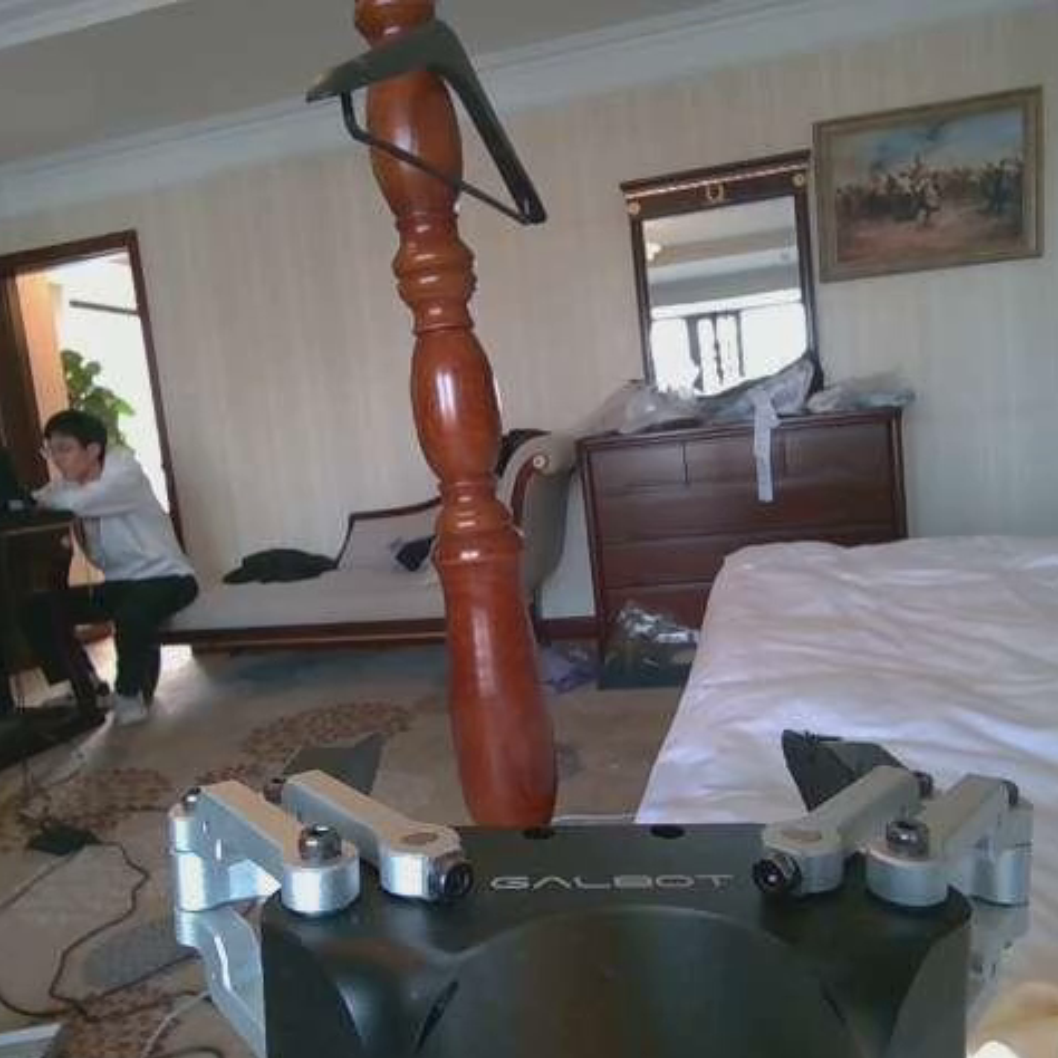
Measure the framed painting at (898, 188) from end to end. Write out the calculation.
Physical size: about 81.4 cm
Endpoints: (817, 198), (1040, 171)
Apparent size = sqrt((1040 - 817)^2 + (198 - 171)^2) = 225 px
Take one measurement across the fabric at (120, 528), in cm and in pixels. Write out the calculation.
Physical size: about 32.6 cm
Endpoints: (84, 549), (160, 506)
Apparent size = sqrt((160 - 84)^2 + (549 - 506)^2) = 87 px
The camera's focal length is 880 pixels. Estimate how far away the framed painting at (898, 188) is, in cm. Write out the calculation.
Distance = focal length * physical size / apparent size = 880 * 81.4 / 225 = 318.4 cm
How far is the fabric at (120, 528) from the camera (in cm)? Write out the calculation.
Distance = focal length * physical size / apparent size = 880 * 32.6 / 87 = 329.7 cm
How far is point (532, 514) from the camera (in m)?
3.250
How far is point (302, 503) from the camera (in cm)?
425.7
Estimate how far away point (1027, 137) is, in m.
3.289
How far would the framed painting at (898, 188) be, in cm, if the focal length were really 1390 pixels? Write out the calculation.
Distance = focal length * physical size / apparent size = 1390 * 81.4 / 225 = 502.9 cm
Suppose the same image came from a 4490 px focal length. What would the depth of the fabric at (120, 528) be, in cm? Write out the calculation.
Distance = focal length * physical size / apparent size = 4490 * 32.6 / 87 = 1682.5 cm
